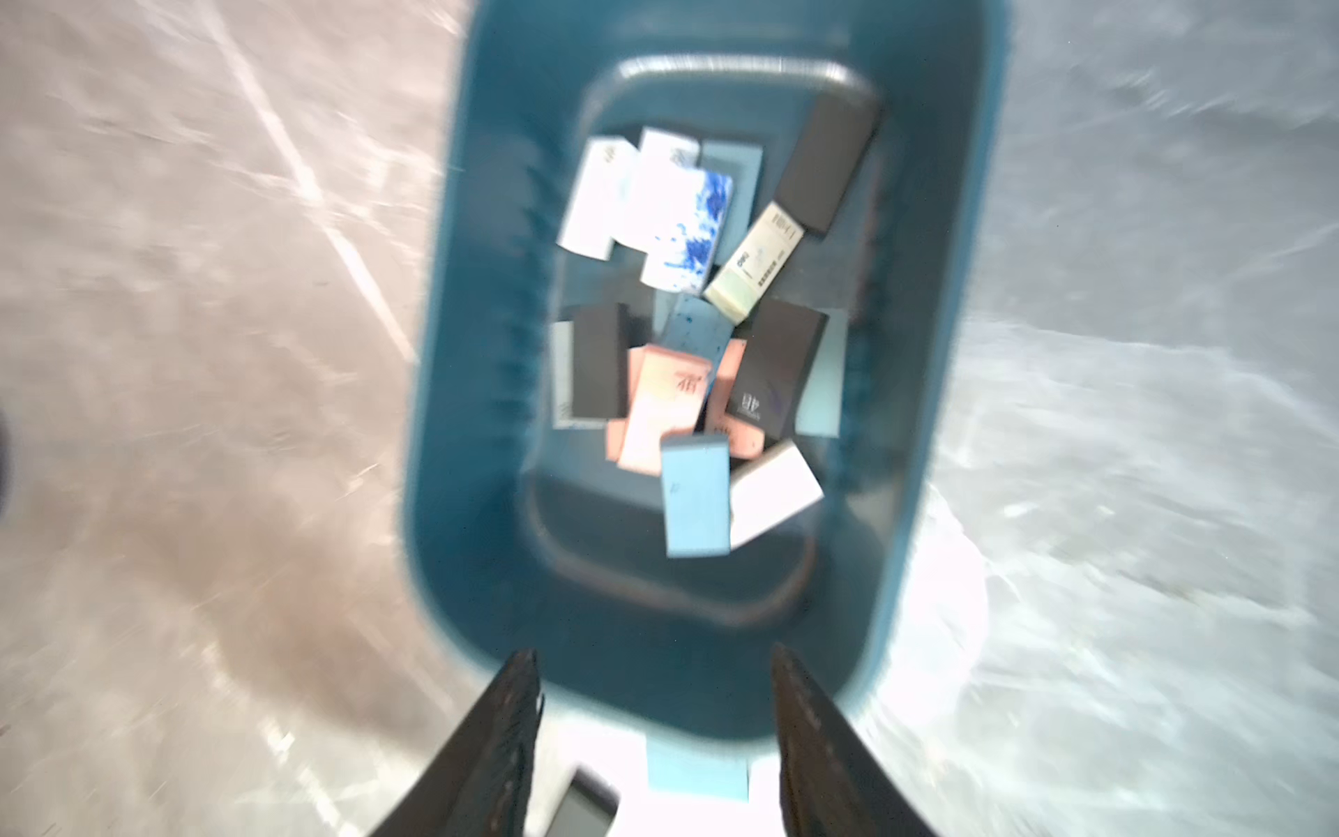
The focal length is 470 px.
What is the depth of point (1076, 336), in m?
0.17
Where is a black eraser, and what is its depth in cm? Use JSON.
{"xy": [597, 321], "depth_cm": 19.0}
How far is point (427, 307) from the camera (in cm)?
16.2
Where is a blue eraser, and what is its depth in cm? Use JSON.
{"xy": [694, 457], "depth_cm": 16.5}
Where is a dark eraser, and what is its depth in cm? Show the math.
Location: (839, 129)
Endpoints: (796, 145), (854, 171)
Size in the image = √((854 - 796)² + (171 - 145)²) = 64 px
Real size ≈ 2.4 cm
Depth = focal length × real size / size in the image = 470 × 2.4 / 64 = 17.6 cm
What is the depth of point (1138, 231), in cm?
16.8
